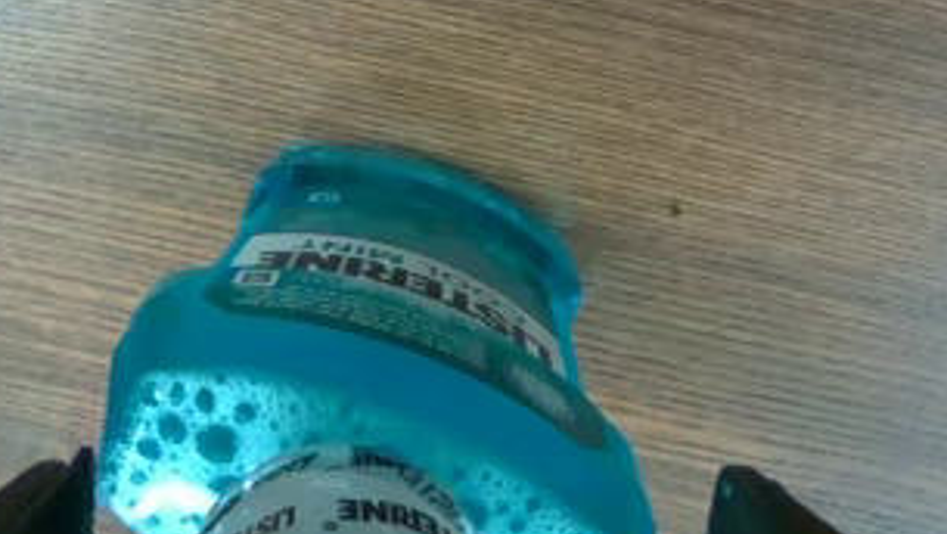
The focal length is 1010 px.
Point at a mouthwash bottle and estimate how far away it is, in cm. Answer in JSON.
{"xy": [364, 457], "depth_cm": 11.5}
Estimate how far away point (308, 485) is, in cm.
10.8
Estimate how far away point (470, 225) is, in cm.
23.4
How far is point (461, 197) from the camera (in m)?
0.245
